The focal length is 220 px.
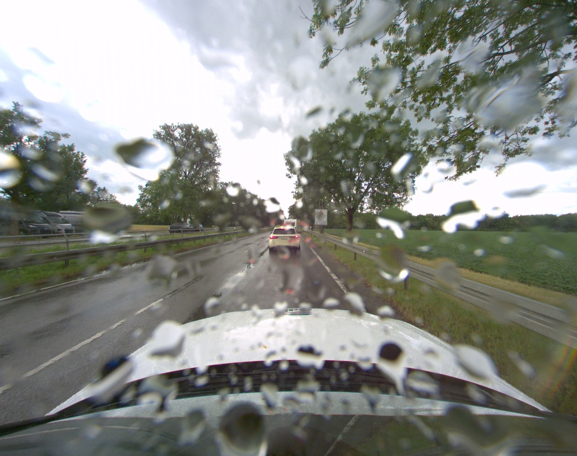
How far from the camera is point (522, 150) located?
7194mm

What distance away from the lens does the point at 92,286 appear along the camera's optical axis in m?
8.24

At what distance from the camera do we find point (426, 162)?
637cm

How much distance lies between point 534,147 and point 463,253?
16.4 meters

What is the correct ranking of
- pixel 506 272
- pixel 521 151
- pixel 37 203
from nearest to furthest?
pixel 521 151 < pixel 506 272 < pixel 37 203

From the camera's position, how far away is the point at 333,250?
1187 cm

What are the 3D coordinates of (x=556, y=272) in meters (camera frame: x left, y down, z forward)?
(-13.53, 2.23, 11.27)

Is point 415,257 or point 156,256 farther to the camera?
point 415,257

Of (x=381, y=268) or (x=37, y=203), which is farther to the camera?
(x=37, y=203)

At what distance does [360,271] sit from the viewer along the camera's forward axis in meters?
6.79

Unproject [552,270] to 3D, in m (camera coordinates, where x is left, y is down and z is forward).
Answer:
(-14.03, 2.22, 11.91)

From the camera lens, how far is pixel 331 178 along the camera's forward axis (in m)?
17.0

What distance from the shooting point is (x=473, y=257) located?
1698cm

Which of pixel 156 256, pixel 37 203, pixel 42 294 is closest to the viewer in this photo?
pixel 42 294

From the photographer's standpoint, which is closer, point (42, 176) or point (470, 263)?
point (470, 263)

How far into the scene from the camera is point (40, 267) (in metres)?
7.40

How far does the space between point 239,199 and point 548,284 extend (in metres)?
63.2

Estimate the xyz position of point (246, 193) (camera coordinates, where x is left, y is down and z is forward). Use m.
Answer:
(13.06, -10.61, 68.88)

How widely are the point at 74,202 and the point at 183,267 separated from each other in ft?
119

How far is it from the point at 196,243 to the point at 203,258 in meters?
8.17

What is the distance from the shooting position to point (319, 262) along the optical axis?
8879 mm

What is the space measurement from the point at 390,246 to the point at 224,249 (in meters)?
21.7

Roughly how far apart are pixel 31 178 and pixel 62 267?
15088 millimetres
